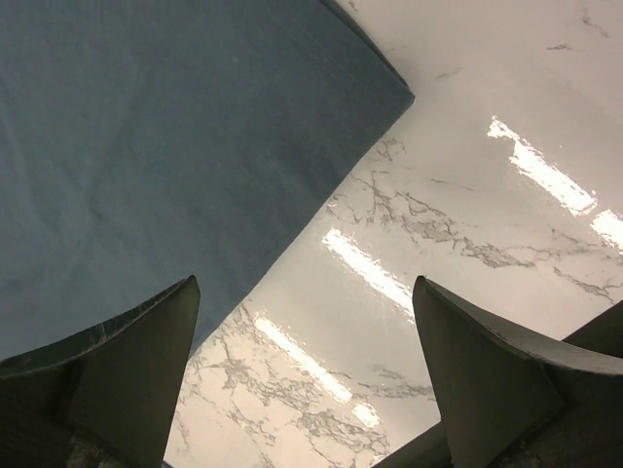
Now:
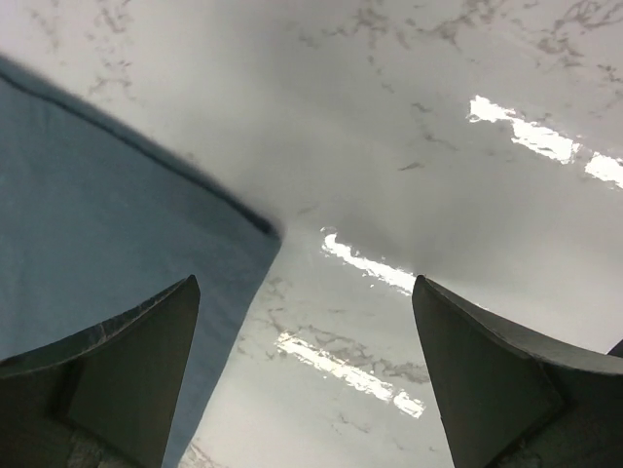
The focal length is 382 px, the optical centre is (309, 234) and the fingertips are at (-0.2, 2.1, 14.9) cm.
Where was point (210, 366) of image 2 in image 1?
[295, 219]
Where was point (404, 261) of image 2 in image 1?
[534, 137]
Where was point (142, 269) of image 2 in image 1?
[262, 111]
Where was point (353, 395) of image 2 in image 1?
[424, 271]
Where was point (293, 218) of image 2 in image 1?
[430, 81]
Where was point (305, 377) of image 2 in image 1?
[382, 247]
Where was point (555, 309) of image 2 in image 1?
out of view
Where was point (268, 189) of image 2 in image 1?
[415, 48]
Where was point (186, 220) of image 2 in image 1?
[325, 66]
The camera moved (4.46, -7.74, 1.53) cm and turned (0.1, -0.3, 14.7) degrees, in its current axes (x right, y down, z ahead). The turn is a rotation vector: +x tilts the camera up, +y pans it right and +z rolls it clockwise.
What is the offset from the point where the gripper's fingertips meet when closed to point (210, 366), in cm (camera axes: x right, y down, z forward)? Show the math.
In image 1: (295, 219)
Lens distortion: small
With the camera's turn undone = (295, 219) rotated by (-0.1, 0.3, -14.7) degrees = (294, 223)
Parallax in y = 223 - 366 = -143 px
Pixels from centre = 223 - 234 = -11 px
Depth = (focal length * move down - pixels from centre * move ahead) / parallax = (382 * (-7.74) - (-11) * 1.53) / (-143) = (-2956.68 - (-16.83)) / (-143) = -2939.85 / (-143) = 20.6 cm
Right of the camera = (x - centre x) * depth / focal length = (210 - 309) * 20.6 / 382 = -5.3 cm
Down from the camera = (y - centre y) * depth / focal length = (366 - 234) * 20.6 / 382 = 7.1 cm
From the fingertips = (right, down, depth) - fingertips = (-5.3, 7.1, 20.6) - (-0.2, 2.1, 14.9) = (-5.1, 5.0, 5.7) cm
Is that point where the fingertips would close? no
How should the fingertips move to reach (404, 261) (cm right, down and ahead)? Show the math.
In image 1: (534, 137)
Lens distortion: small
With the camera's turn undone = (534, 137) rotated by (-0.1, 0.3, -14.7) degrees = (505, 83)
Parallax in y = 83 - 261 = -178 px
Pixels from centre = 83 - 234 = -151 px
Depth = (focal length * move down - pixels from centre * move ahead) / parallax = (382 * (-7.74) - (-151) * 1.53) / (-178) = (-2956.68 - (-231.03)) / (-178) = -2725.65 / (-178) = 15.3 cm
Right of the camera = (x - centre x) * depth / focal length = (404 - 309) * 15.3 / 382 = 3.8 cm
Down from the camera = (y - centre y) * depth / focal length = (261 - 234) * 15.3 / 382 = 1.1 cm
From the fingertips = (right, down, depth) - fingertips = (3.8, 1.1, 15.3) - (-0.2, 2.1, 14.9) = (4.0, -1.0, 0.4) cm
Is that point where the fingertips would close? maybe
